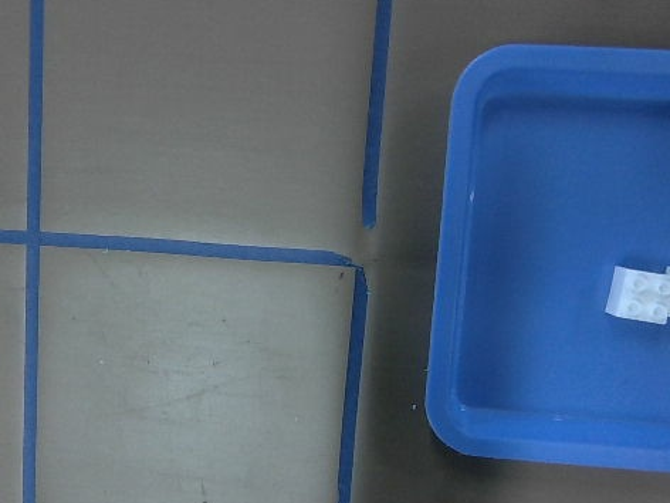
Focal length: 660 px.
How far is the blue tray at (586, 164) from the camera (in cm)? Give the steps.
Real span ~ 26.6 cm
Opposite edges: (575, 464), (591, 48)
Span in pixels = sqrt((591 - 575)**2 + (464 - 48)**2) = 416 px
Depth = focal length * real span / span in pixels = 660 * 26.6 / 416 = 42.2 cm
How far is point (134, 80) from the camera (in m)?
0.46
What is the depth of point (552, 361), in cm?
45.9
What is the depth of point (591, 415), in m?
0.46
